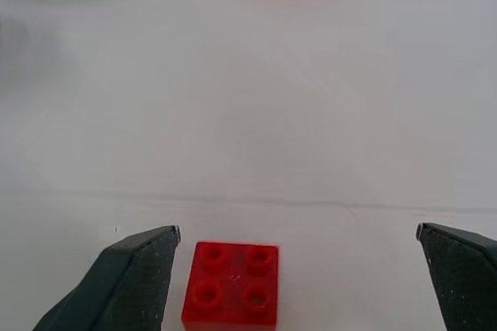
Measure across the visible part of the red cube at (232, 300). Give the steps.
Real span ≈ 3.2 cm
Edges: (185, 298), (278, 303)
Span in pixels = √((278 - 185)² + (303 - 298)²) = 93 px
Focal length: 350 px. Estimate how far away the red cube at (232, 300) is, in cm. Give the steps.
Distance = focal length × real span / span in pixels = 350 × 3.2 / 93 = 12.0 cm
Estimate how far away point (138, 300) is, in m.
0.073
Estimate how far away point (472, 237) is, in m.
0.083
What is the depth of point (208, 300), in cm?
12.0
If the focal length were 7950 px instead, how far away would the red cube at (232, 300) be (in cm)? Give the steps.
Distance = focal length × real span / span in pixels = 7950 × 3.2 / 93 = 273.5 cm
